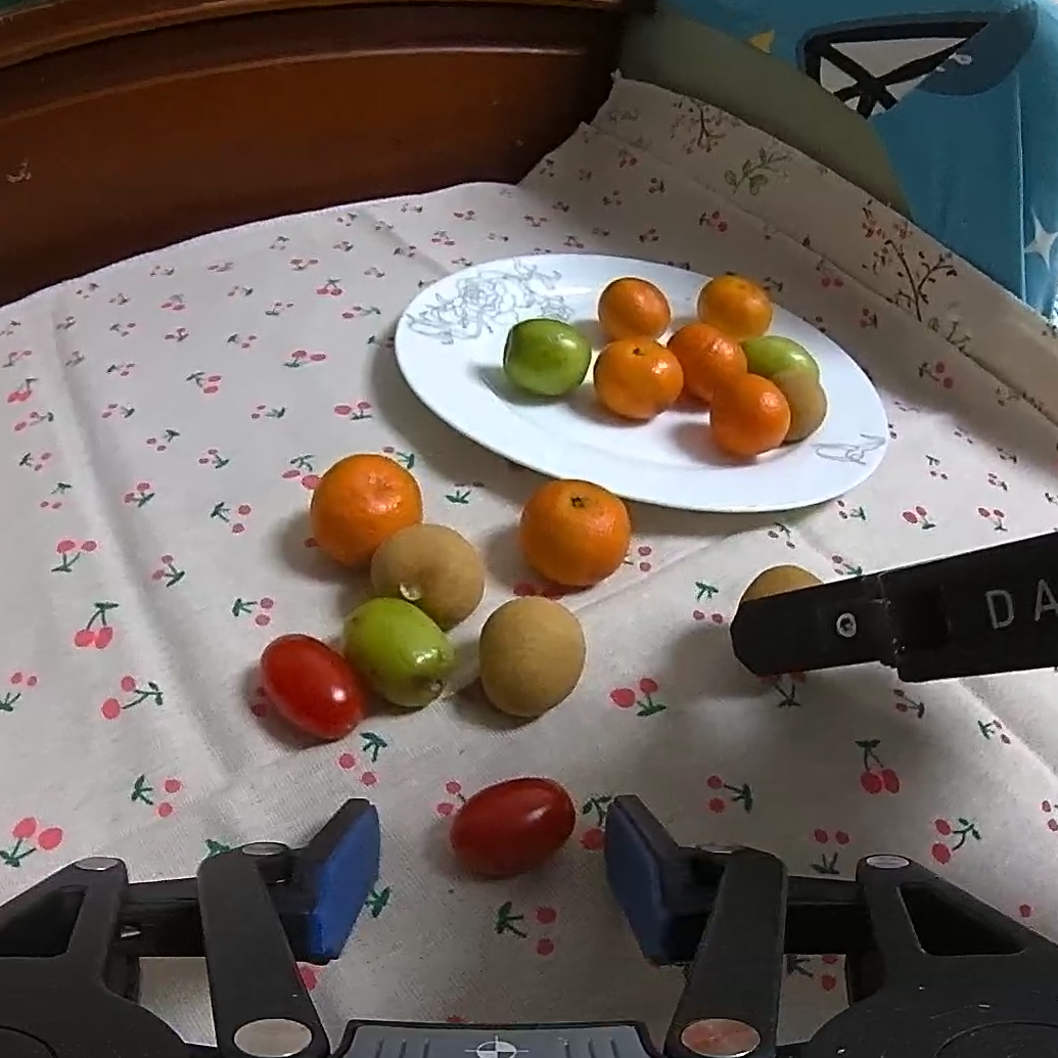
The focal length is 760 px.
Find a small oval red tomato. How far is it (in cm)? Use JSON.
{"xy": [513, 826], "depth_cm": 15.6}
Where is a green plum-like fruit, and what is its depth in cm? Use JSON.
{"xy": [398, 649], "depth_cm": 17.8}
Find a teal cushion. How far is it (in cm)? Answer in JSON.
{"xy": [958, 80], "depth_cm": 22.7}
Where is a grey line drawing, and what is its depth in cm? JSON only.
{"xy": [494, 304], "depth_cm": 31.7}
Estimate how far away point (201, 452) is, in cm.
24.8
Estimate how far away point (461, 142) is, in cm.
41.6
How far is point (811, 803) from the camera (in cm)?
17.6
